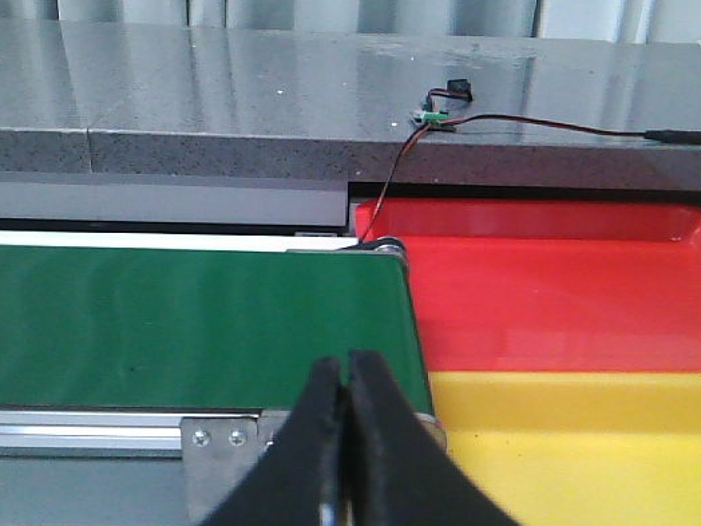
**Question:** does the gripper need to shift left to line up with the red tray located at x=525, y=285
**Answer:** Nope

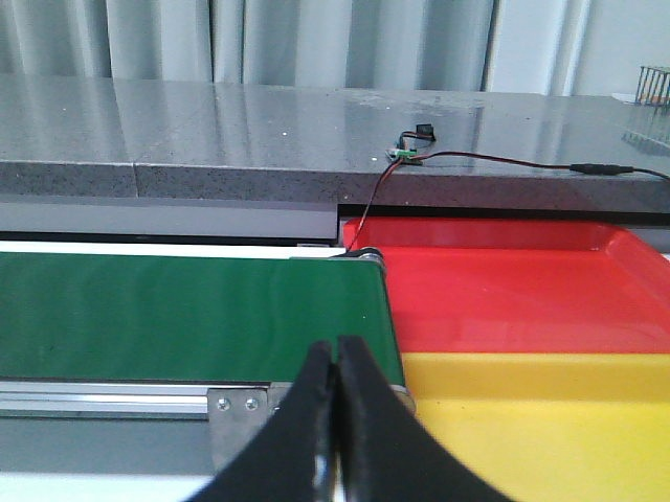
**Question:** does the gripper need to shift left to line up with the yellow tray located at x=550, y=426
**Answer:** Nope

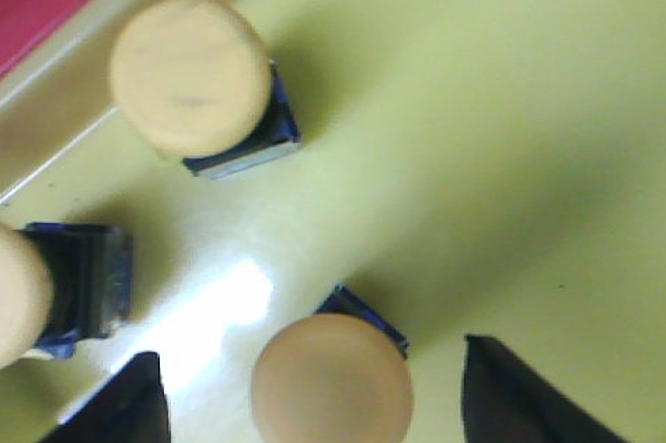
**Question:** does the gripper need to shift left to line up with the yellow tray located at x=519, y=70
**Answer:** Nope

